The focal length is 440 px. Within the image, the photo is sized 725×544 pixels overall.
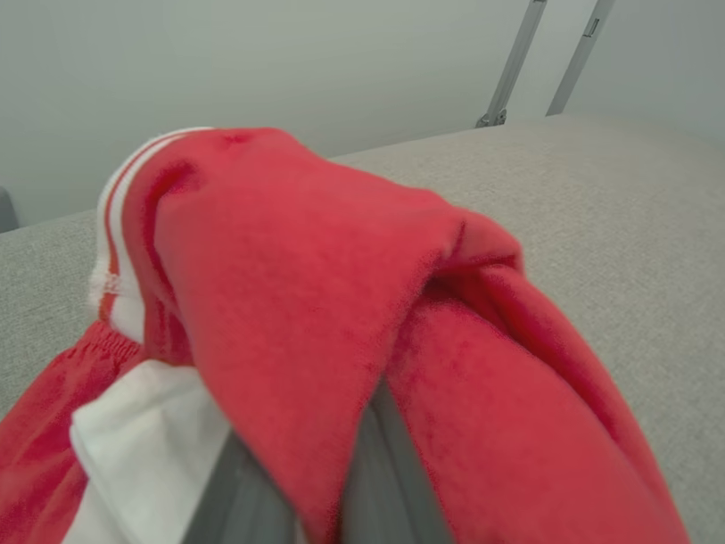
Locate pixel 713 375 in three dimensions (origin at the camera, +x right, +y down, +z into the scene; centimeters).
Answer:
(19.1, 5.6, 24.7)

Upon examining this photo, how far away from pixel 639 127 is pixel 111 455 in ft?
2.535

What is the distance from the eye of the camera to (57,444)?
12.7cm

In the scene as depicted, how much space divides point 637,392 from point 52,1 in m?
0.589

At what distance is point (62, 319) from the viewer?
19.7 cm

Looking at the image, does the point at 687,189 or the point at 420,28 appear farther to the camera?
the point at 420,28

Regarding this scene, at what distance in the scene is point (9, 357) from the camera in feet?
0.580

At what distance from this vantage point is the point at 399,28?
2.418 ft

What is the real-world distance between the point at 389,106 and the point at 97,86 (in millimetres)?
515

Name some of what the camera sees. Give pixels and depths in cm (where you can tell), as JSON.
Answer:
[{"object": "striped red garment", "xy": [291, 250]}, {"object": "seat", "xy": [691, 250], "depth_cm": 35.4}]

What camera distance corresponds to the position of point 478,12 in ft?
2.756

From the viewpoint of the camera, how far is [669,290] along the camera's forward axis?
302 millimetres

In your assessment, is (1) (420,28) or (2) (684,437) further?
(1) (420,28)

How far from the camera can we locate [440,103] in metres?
0.943

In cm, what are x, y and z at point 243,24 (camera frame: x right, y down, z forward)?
(-15.7, -32.4, 55.2)

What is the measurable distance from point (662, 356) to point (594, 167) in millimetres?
274

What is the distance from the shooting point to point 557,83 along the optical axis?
1004 mm

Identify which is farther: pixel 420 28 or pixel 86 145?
pixel 420 28
